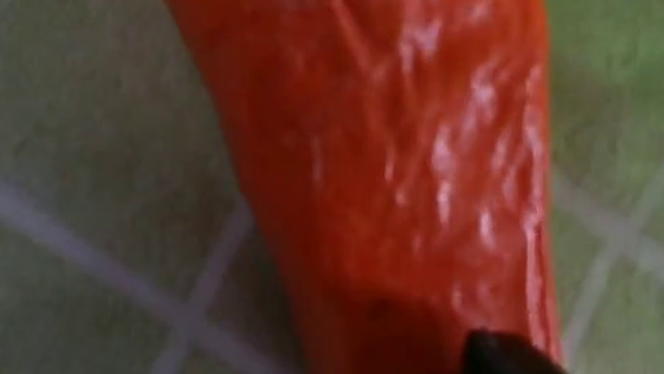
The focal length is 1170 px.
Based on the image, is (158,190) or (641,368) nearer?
(158,190)

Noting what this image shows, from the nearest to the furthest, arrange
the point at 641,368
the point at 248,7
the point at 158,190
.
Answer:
the point at 248,7
the point at 158,190
the point at 641,368

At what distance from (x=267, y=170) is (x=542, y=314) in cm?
3.2

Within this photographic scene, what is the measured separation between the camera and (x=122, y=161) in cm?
12.7

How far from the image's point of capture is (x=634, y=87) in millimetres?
161

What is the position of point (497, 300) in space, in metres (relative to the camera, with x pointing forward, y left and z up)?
(0.119, -0.016, -0.011)

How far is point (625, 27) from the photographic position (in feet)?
0.525

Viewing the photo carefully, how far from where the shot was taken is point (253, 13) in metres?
0.109

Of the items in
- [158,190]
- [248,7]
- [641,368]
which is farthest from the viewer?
[641,368]

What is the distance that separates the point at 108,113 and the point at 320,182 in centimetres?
2.9

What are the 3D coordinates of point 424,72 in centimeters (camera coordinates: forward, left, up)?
(11.2, -0.9, 1.1)

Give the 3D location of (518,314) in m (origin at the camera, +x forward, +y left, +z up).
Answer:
(0.121, -0.018, -0.013)

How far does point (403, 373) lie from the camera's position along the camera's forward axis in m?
0.118

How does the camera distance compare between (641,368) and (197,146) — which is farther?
(641,368)

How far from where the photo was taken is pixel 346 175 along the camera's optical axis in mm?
112

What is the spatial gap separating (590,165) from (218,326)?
0.055 m

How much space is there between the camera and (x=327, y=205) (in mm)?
113

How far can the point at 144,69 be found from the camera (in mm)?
129

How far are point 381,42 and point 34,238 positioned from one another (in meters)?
0.043

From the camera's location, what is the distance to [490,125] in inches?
4.55
